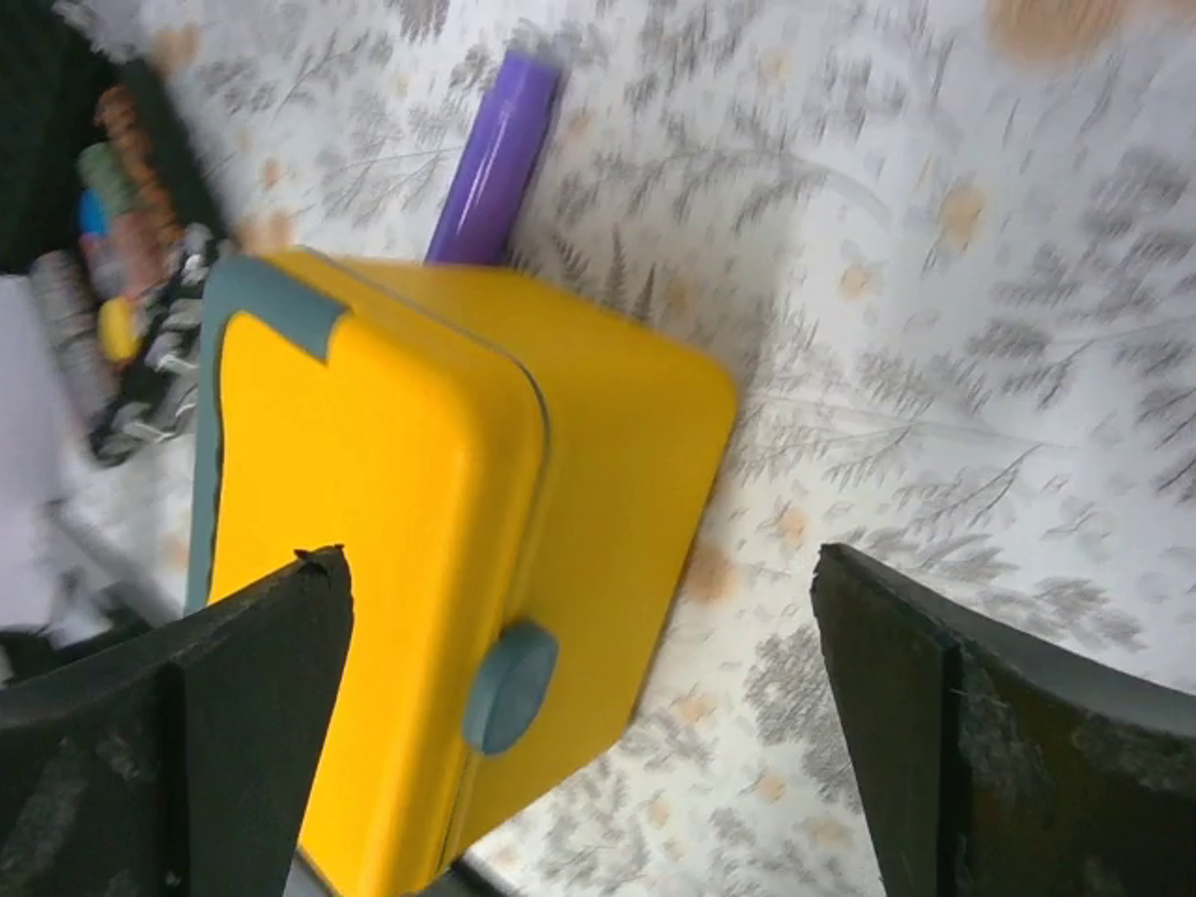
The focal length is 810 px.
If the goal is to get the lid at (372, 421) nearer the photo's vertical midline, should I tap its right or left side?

left

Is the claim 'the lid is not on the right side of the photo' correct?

yes

